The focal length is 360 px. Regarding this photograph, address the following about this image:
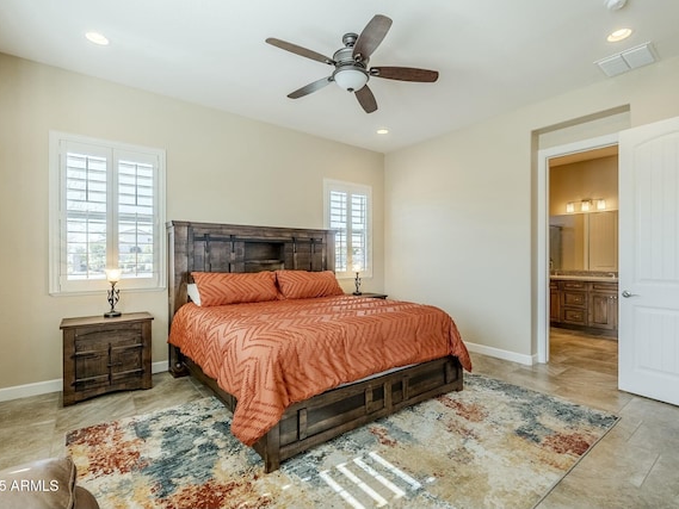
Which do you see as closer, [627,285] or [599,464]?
[599,464]

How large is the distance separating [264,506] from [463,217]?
403cm

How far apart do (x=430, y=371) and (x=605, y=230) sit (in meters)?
4.96

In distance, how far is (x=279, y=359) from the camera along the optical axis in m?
2.21

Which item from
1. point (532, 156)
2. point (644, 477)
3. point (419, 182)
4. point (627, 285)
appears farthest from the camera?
point (419, 182)

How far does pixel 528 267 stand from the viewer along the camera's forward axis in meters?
4.10

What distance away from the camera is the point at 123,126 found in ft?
12.4

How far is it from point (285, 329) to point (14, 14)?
3047 millimetres

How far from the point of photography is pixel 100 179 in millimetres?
3645

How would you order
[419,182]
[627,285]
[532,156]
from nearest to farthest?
1. [627,285]
2. [532,156]
3. [419,182]

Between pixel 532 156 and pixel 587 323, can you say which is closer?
pixel 532 156

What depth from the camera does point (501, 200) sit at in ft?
14.3

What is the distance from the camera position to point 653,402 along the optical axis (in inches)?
117

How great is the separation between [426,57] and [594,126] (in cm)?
212

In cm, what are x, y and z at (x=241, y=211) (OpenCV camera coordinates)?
(-121, -54, 453)

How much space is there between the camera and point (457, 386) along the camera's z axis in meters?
3.29

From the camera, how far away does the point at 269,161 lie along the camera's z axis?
15.7ft

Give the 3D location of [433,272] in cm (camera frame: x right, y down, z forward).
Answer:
(140, 26, 521)

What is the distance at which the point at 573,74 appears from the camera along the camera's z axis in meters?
3.32

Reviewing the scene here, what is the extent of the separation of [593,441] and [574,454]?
0.28 metres

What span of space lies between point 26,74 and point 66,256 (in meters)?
1.67

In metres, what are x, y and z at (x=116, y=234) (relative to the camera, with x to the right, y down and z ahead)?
(-2.24, -0.20, 3.70)

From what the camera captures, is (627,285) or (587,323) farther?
(587,323)
